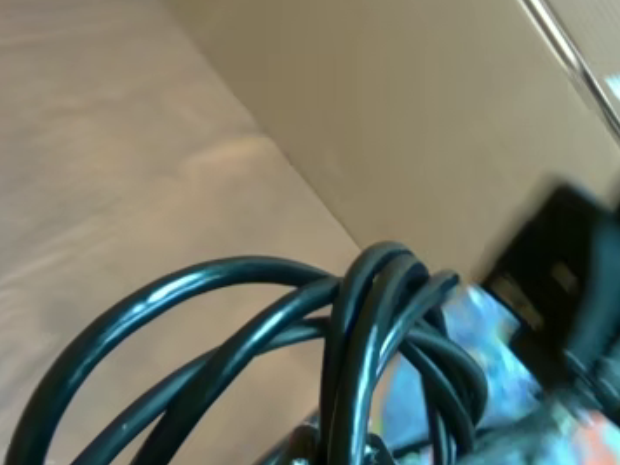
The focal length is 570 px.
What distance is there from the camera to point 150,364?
0.55 m

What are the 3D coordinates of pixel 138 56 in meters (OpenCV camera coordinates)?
(-0.234, -0.241, 0.804)

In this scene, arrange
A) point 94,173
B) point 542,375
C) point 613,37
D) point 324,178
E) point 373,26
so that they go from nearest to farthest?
point 542,375 < point 94,173 < point 613,37 < point 373,26 < point 324,178

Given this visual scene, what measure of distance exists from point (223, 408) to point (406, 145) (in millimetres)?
496

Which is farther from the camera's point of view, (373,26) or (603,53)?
(373,26)

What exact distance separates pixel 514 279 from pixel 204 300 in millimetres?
459

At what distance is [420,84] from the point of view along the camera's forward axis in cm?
83.7

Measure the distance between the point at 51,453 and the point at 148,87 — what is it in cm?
49.9

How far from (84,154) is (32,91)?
84 mm

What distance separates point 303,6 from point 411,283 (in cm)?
81.4

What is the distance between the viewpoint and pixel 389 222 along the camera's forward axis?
3.105ft

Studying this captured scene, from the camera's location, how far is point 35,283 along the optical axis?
1.680 ft

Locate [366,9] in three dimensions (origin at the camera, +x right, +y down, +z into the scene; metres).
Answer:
(0.083, -0.320, 0.822)

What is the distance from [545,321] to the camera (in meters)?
0.23

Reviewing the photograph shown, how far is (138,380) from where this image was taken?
533 mm

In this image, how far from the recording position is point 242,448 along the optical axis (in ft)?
1.89

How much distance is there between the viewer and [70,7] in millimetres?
753

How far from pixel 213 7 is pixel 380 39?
0.27 metres

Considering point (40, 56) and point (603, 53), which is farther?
point (603, 53)

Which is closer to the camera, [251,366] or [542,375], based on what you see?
[542,375]

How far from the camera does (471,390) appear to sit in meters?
0.15

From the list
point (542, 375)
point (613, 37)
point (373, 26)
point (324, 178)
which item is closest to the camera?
point (542, 375)

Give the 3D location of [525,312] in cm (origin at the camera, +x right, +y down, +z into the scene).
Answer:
(9.3, 3.4, 23.7)
